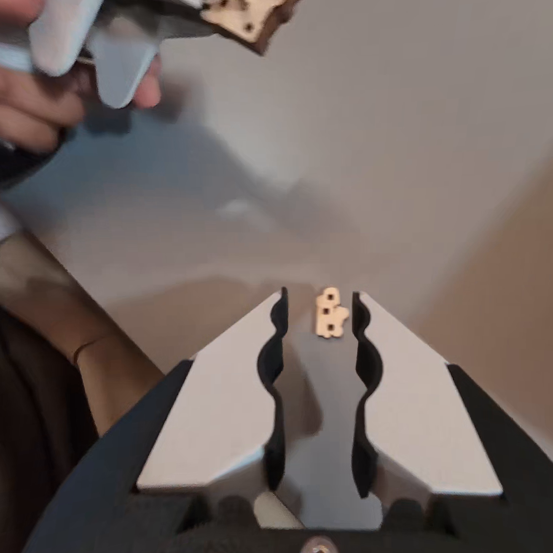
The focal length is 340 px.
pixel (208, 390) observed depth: 3.3 inches
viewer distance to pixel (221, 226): 8.3 inches
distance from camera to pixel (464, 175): 7.5 inches
